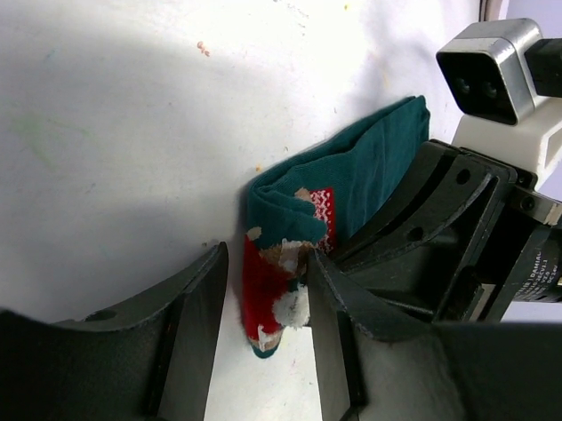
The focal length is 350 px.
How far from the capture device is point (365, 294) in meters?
0.09

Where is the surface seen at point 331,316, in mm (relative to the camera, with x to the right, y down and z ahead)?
(12, 25, 81)

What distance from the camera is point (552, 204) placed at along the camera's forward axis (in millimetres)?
136

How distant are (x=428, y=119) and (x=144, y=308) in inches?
11.87

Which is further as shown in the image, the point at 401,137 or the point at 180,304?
the point at 401,137

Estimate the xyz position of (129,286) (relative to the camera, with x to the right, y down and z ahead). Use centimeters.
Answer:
(-5.3, 2.7, 12.1)

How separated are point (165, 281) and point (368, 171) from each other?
0.17m

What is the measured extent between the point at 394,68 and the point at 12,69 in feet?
0.78

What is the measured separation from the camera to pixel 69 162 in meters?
0.10

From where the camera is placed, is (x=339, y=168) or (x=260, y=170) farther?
(x=339, y=168)

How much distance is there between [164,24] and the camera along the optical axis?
0.11 meters

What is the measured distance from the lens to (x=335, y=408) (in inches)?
3.03

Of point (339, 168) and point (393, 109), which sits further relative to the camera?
point (393, 109)

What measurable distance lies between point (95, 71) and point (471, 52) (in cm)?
15.3

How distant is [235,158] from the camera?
14.9cm

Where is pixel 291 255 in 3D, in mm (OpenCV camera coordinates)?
(5, 21, 164)

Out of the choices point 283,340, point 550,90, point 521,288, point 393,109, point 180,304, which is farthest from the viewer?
point 393,109

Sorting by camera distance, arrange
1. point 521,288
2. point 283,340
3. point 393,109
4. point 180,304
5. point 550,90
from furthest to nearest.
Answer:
point 393,109, point 283,340, point 521,288, point 550,90, point 180,304

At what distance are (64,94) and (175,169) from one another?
0.04 metres

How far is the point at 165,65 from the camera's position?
0.12 m

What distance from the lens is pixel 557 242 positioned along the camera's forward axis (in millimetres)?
175

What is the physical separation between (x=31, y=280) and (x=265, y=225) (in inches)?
3.47

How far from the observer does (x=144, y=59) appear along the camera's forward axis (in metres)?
0.11
